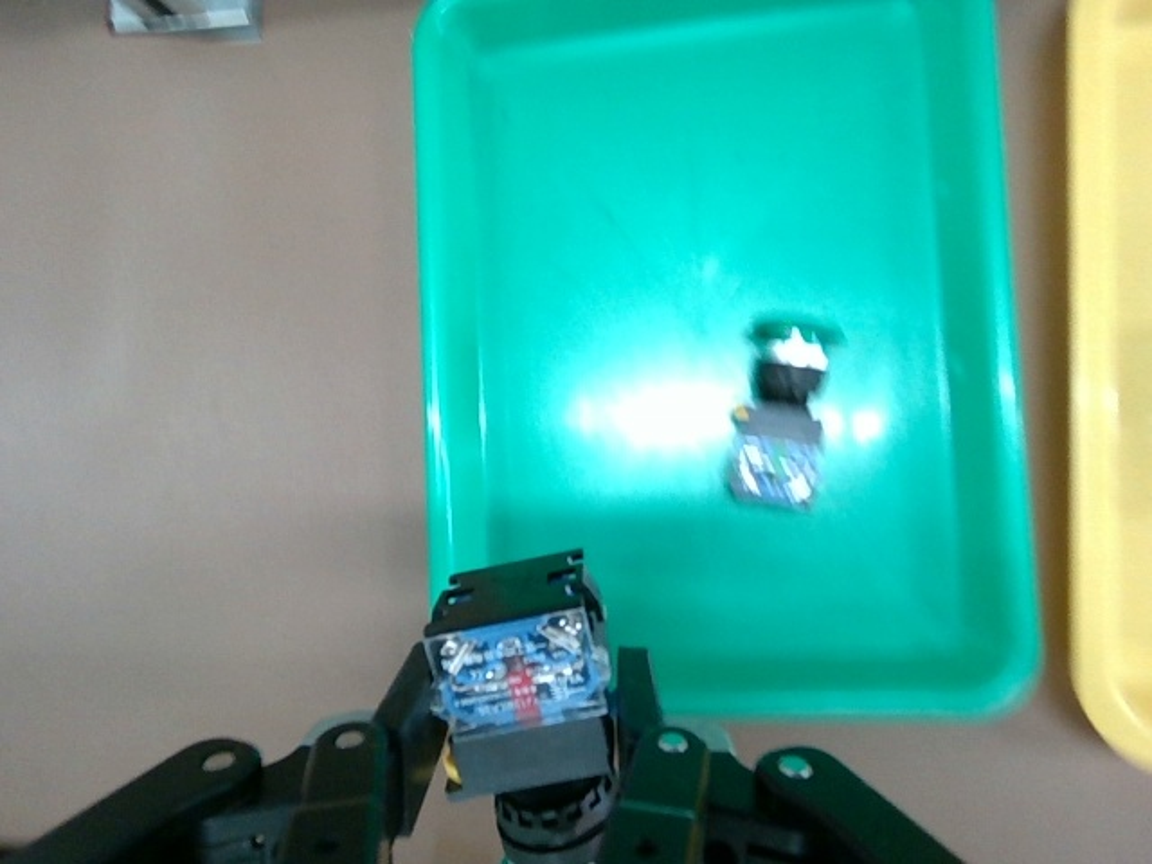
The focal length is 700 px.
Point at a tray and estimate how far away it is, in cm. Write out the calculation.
Location: (654, 175)
Edges: (425, 366), (1013, 348)
Apparent size = sqrt((1013 - 425)^2 + (366 - 348)^2) = 588 px
Physical size: about 24.8 cm
Distance from the camera = focal length * physical size / apparent size = 700 * 24.8 / 588 = 29.5 cm
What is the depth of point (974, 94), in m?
0.287
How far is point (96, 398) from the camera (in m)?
0.364
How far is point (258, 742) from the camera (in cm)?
34.4
